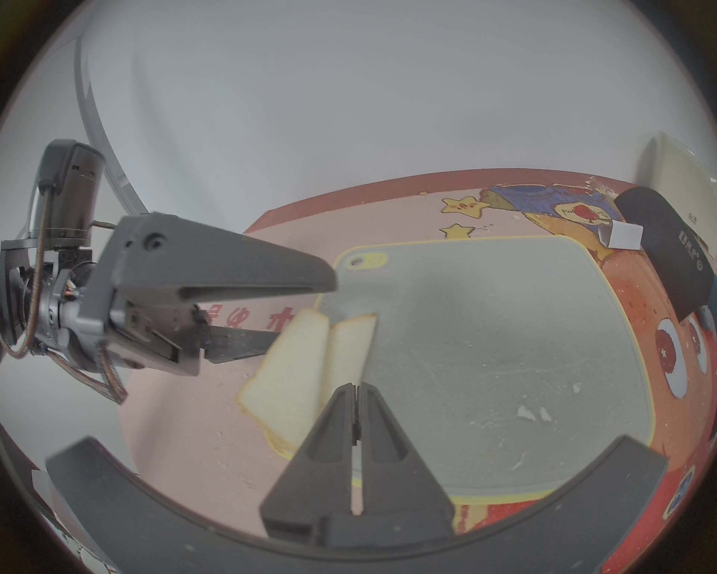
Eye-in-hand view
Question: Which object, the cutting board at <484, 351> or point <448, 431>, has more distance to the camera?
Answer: The cutting board at <484, 351>.

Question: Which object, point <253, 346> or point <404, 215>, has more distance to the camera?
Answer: Point <404, 215>.

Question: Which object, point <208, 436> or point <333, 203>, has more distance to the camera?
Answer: Point <333, 203>.

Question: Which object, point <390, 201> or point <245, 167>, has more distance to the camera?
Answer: Point <245, 167>.

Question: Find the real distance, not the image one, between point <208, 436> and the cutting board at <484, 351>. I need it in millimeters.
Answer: 211 millimeters.

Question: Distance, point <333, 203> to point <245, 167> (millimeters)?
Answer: 298 millimeters.

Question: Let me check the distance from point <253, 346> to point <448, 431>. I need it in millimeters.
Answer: 138 millimeters.

